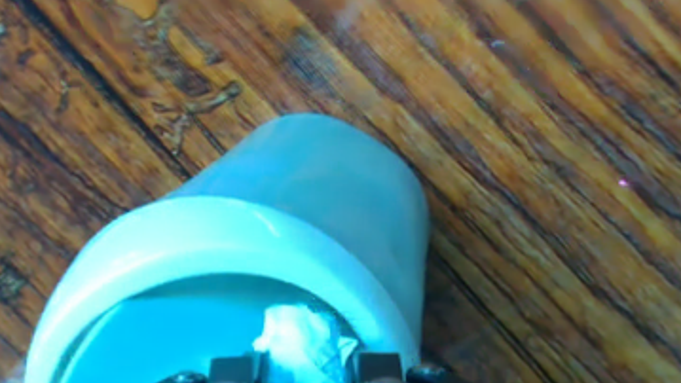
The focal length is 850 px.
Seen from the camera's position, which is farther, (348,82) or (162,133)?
(162,133)

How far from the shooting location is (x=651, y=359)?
404mm

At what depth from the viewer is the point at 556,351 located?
413 millimetres

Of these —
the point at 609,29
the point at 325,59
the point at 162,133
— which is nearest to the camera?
the point at 609,29

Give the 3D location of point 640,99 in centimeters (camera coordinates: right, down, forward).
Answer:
(12.4, -3.8, 35.8)

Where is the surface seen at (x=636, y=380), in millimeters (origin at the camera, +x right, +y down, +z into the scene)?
(137, 87, 409)

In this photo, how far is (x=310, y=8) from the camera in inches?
14.68

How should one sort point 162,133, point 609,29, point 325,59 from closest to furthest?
point 609,29
point 325,59
point 162,133

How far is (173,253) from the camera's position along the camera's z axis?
22.1 cm

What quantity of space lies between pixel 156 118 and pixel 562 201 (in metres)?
0.194

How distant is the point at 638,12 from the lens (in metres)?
0.345

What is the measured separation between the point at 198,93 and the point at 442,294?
151 mm

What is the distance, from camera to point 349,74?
0.381 m

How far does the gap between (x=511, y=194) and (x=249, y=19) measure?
14.2 centimetres

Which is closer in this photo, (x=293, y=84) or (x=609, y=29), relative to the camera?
(x=609, y=29)

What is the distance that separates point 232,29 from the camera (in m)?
0.385

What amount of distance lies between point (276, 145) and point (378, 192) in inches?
1.96

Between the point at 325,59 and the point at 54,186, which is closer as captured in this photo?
the point at 325,59

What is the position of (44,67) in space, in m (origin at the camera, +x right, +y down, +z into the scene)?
(-0.145, -0.061, 0.413)

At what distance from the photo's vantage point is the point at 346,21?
372 mm

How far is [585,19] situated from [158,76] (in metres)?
0.195

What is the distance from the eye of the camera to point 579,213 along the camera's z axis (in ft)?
1.259

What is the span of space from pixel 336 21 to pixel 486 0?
0.214 feet
